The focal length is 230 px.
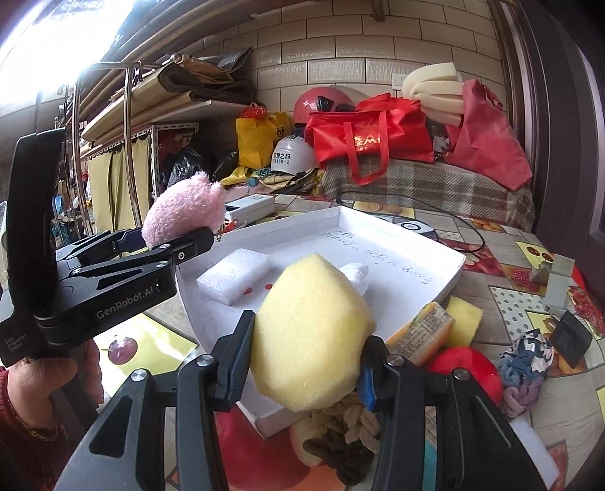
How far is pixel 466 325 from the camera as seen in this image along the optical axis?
0.164 metres

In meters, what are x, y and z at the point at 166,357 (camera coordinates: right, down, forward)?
(-0.122, 0.093, 0.173)

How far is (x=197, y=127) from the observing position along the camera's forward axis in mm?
989

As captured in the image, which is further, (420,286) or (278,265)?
(278,265)

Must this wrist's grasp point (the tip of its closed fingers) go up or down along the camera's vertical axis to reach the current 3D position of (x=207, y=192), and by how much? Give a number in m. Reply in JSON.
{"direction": "up", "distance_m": 0.084}

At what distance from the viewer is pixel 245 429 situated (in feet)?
0.408

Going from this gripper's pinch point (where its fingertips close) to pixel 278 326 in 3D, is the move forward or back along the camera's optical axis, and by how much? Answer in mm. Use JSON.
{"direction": "back", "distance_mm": 32}

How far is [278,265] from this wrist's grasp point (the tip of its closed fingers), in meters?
0.184

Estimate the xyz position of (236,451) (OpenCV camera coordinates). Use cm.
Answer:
(-4.2, 12.8, 10.9)

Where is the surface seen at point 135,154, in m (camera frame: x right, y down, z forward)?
(-0.791, -0.490, 0.839)

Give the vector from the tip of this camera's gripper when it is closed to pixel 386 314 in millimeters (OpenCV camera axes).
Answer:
(87, 23, 92)

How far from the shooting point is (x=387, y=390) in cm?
6.4

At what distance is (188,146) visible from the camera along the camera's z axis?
0.910 metres

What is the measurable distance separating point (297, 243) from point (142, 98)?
2.670 feet

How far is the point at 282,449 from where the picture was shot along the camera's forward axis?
11.2 cm

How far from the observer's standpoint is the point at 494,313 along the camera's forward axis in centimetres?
20.7

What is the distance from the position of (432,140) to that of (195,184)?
0.839m

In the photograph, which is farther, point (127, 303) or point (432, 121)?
point (432, 121)

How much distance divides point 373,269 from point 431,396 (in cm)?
24.4

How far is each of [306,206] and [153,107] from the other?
29.70 inches

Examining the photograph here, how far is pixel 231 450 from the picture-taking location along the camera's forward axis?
10.9 centimetres

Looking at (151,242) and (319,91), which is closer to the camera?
(151,242)

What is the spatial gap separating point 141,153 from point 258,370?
3.764 feet

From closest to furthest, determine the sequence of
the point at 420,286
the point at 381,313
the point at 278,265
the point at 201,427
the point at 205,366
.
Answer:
the point at 201,427 → the point at 205,366 → the point at 381,313 → the point at 420,286 → the point at 278,265

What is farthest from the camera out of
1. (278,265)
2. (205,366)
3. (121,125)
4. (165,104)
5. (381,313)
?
(121,125)

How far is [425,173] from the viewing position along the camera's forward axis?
583 mm

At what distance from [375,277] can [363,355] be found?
21.1 cm
